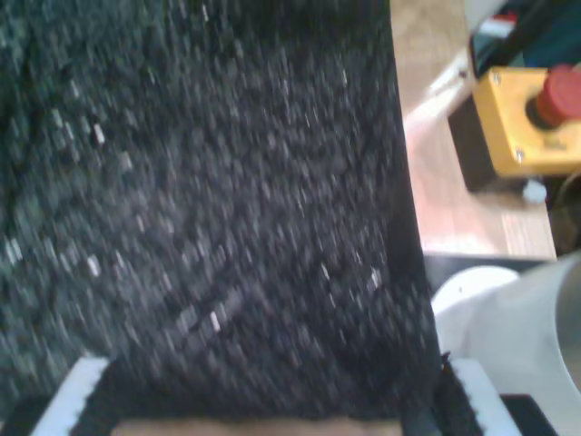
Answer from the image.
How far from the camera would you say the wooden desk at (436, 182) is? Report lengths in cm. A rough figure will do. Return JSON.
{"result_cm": 42}
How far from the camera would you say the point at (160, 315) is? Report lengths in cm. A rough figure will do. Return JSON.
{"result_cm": 24}
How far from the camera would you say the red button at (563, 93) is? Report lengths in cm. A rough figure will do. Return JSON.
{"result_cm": 35}
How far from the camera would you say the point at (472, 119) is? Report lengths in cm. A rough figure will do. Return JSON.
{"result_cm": 40}
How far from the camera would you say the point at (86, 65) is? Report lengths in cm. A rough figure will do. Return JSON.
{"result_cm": 28}
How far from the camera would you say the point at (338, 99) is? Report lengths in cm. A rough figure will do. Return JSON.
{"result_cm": 31}
